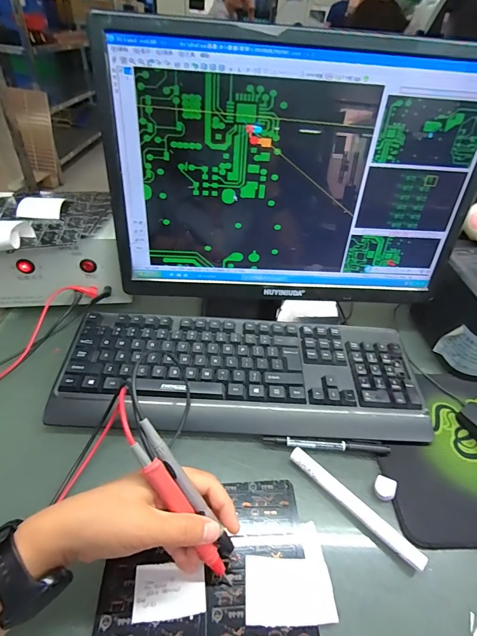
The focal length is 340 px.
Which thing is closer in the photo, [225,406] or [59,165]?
[225,406]

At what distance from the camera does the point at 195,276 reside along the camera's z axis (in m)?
0.47

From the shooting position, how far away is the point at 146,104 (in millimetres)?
360

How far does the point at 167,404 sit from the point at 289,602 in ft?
0.69

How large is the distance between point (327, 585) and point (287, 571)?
3.4cm

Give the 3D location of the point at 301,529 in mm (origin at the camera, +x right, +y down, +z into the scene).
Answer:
(59, 199, 323)

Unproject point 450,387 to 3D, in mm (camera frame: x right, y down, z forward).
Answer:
(293, 96, 475)

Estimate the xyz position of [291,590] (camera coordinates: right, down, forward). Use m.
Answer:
(0.045, 0.228, 0.288)

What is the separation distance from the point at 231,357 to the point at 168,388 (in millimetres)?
87

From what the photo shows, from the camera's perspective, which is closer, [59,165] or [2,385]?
[2,385]

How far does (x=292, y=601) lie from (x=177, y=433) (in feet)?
0.59

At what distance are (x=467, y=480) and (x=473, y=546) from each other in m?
0.07

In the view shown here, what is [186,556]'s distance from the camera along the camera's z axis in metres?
0.28

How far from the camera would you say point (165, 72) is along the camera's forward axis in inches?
13.64

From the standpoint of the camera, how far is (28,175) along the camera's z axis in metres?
0.54

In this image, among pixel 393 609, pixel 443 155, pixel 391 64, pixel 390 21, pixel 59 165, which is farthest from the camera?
pixel 59 165

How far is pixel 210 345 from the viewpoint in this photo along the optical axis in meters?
0.44

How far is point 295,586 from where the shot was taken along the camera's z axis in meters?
0.29

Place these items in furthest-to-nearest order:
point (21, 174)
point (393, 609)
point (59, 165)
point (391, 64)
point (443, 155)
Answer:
point (59, 165), point (21, 174), point (443, 155), point (391, 64), point (393, 609)

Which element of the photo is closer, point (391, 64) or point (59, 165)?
point (391, 64)

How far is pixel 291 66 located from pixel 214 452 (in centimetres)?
40.8

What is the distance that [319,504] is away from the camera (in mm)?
343

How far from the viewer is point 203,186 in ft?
1.33
